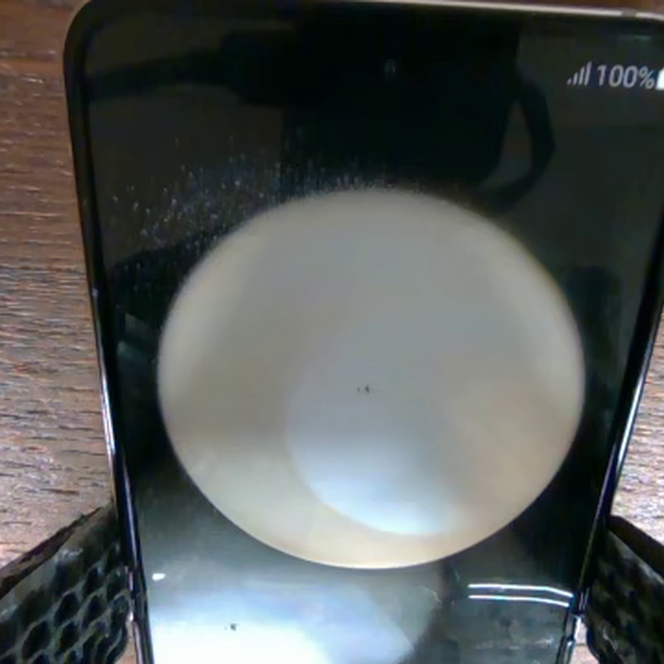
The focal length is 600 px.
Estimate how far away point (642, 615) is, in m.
0.081
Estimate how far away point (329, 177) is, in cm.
6.7
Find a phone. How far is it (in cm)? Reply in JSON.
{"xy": [513, 109], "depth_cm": 6.5}
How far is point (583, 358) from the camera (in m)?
0.075
